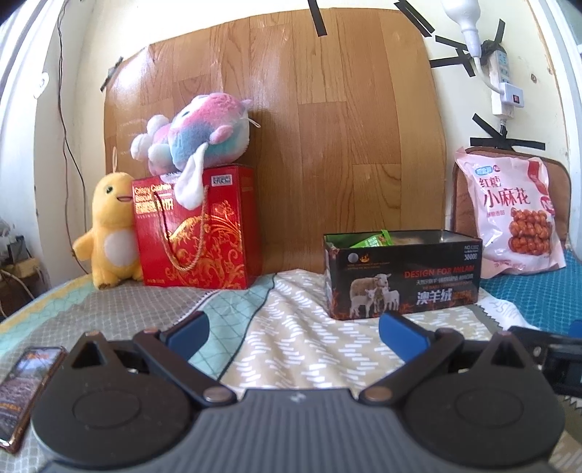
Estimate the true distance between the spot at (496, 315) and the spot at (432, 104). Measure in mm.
approximately 380 millimeters
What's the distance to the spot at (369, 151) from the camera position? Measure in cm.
approximately 44.7 centimeters
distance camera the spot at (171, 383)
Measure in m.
approximately 0.061 meters
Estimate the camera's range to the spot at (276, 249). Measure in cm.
approximately 51.9 centimeters
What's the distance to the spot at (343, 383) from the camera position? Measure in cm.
approximately 19.1 centimeters
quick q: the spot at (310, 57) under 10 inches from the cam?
no
